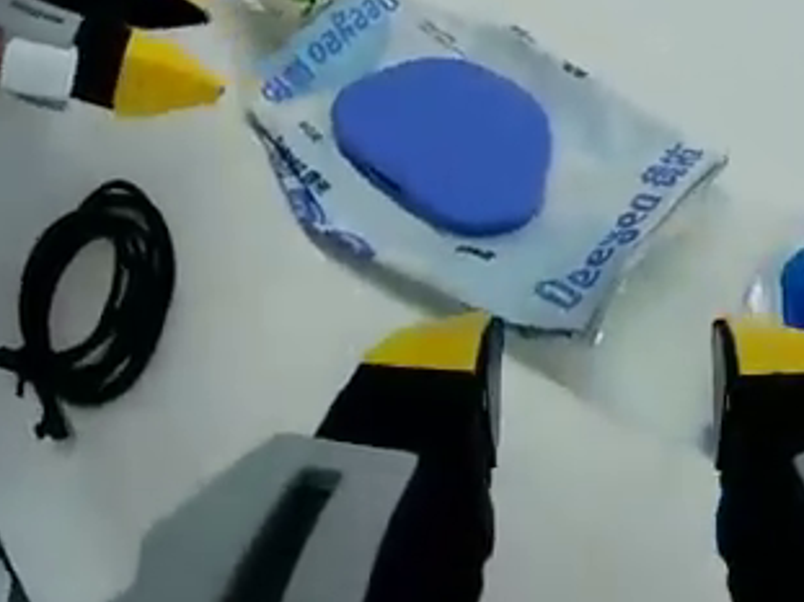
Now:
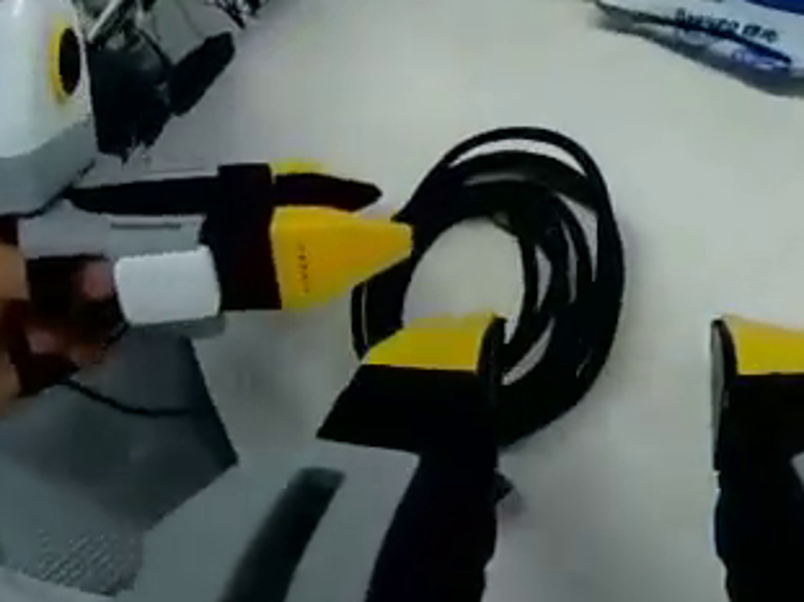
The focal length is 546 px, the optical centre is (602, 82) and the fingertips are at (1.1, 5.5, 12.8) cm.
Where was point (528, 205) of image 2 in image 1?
[130, 237]
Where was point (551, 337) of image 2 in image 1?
[110, 345]
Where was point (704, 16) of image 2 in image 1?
[290, 150]
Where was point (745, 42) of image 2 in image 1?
[303, 185]
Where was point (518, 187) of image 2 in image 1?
[130, 224]
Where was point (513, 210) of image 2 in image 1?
[120, 238]
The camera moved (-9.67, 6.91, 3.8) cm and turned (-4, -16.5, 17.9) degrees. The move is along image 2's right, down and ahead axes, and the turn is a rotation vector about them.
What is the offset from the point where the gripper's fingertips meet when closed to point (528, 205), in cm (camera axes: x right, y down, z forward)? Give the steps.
Match in image 1: (130, 237)
Lens distortion: too large to triangulate
Depth by eye ~ 18.2 cm
Right of the camera = (x - centre x) * depth / focal length = (528 - 602) * 18.2 / 546 = -2.5 cm
Down from the camera = (y - centre y) * depth / focal length = (205 - 82) * 18.2 / 546 = 4.1 cm
Offset = (right, down, depth) - fingertips = (-2.5, 4.1, 18.2) - (1.1, 5.5, 12.8) = (-3.6, -1.4, 5.4) cm
Between the fingers? no
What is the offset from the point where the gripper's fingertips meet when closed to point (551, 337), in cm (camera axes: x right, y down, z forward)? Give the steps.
Match in image 1: (110, 345)
Lens distortion: too large to triangulate
Depth by eye ~ 14.4 cm
Right of the camera ~ -1.5 cm
Down from the camera ~ 7.3 cm
Offset = (right, down, depth) - fingertips = (-1.5, 7.3, 14.4) - (1.1, 5.5, 12.8) = (-2.6, 1.8, 1.6) cm
Between the fingers? no
